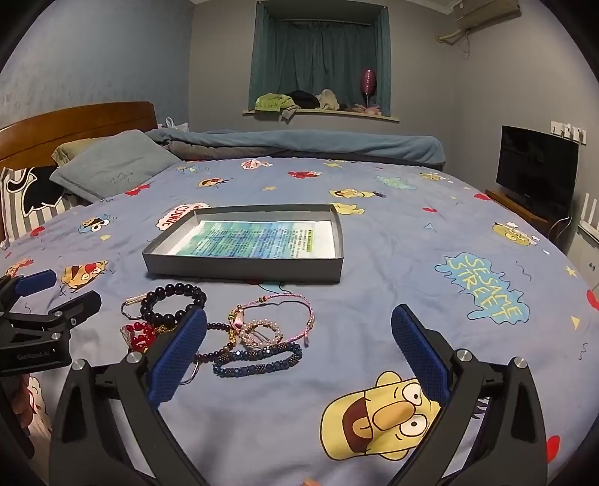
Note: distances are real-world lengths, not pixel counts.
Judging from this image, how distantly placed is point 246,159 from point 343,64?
2241mm

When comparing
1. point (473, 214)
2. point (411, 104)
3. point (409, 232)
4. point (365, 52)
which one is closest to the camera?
point (409, 232)

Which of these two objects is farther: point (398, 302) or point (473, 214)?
point (473, 214)

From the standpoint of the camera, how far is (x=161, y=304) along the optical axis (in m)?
0.248

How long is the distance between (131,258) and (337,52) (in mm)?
3117

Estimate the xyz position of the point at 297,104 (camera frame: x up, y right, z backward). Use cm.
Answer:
(145.5, 1.1, -206.4)

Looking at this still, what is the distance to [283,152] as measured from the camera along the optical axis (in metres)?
1.193

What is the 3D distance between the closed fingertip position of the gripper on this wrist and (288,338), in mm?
92

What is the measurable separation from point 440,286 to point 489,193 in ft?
4.620

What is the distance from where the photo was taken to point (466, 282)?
0.851 ft

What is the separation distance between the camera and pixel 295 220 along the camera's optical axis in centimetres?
44.6

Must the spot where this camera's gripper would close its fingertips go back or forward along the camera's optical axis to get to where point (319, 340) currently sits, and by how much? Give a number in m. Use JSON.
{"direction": "forward", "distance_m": 0.071}

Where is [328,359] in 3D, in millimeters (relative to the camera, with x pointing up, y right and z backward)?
(-98, 28, -181)

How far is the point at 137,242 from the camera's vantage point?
392 millimetres

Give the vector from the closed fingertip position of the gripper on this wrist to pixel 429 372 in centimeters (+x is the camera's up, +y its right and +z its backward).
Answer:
(-1.1, 4.8, 6.4)

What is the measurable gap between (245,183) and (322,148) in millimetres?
608

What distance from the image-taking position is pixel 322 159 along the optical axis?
1170mm

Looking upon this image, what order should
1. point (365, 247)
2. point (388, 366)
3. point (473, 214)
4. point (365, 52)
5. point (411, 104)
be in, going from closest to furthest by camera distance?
point (388, 366), point (365, 247), point (473, 214), point (411, 104), point (365, 52)

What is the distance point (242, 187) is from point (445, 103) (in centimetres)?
243.8

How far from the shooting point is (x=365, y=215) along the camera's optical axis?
47.2cm

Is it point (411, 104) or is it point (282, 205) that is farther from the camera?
point (411, 104)

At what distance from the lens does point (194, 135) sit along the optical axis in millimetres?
1211

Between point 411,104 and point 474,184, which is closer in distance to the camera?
point 474,184

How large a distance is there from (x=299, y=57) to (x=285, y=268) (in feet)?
9.979

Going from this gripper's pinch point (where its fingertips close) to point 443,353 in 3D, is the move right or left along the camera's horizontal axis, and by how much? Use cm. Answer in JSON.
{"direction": "right", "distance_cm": 5.2}

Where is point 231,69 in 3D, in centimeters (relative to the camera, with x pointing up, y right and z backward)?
(185.3, -68.3, -183.7)

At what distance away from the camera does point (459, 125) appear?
1.668 m
